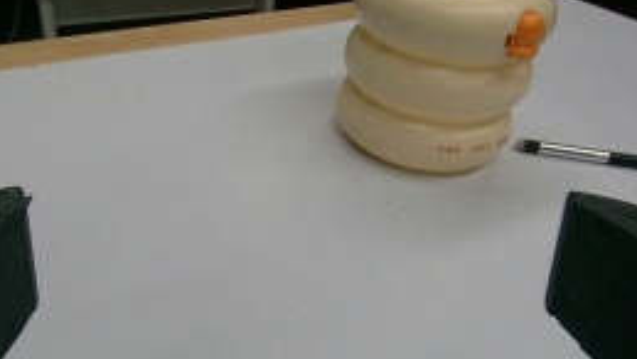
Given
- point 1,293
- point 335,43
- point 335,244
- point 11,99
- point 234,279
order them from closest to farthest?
point 1,293, point 234,279, point 335,244, point 11,99, point 335,43

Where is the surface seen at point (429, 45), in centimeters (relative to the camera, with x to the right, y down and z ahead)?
(5.2, -6.5, 27.0)

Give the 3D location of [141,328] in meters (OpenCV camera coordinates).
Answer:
(-0.069, 0.058, 0.199)

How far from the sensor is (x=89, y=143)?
0.966 ft

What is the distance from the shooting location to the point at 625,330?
85 mm

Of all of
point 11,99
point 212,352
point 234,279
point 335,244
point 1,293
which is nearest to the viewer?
point 1,293

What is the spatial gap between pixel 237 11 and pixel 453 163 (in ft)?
5.588

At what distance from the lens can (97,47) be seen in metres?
0.446

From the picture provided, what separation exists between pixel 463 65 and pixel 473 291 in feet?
0.357

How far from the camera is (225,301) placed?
0.217m

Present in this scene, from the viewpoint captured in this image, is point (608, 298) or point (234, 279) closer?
point (608, 298)

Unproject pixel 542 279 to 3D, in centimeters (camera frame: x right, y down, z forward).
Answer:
(10.0, 4.6, 26.0)

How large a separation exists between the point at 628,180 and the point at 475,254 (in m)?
0.136

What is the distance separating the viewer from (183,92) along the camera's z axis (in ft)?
1.186

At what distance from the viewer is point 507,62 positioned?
278 millimetres

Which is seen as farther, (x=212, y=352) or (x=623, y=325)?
(x=212, y=352)

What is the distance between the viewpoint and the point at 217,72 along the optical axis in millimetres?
392

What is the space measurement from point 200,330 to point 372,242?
9.7 cm

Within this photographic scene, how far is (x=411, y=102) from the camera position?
0.288 meters

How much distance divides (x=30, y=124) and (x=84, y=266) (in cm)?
13.2

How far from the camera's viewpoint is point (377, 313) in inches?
8.93

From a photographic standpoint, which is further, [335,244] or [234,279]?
[335,244]
